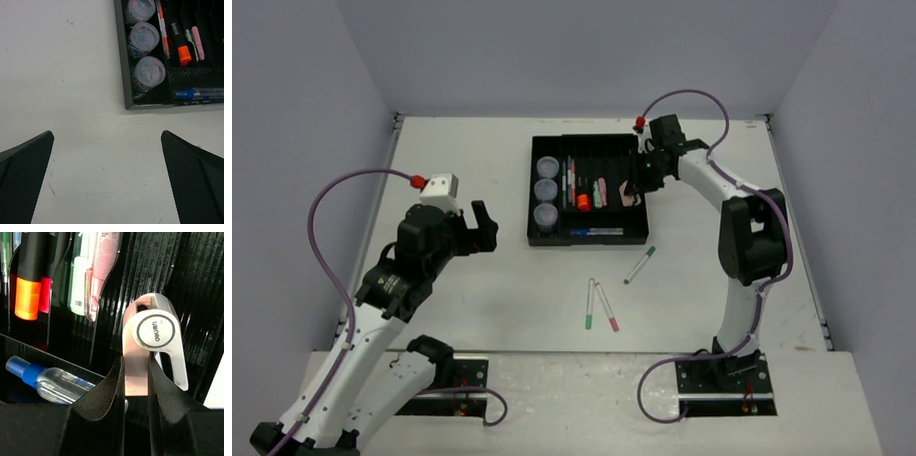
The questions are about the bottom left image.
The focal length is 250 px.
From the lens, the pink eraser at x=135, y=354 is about 14.2 cm away.
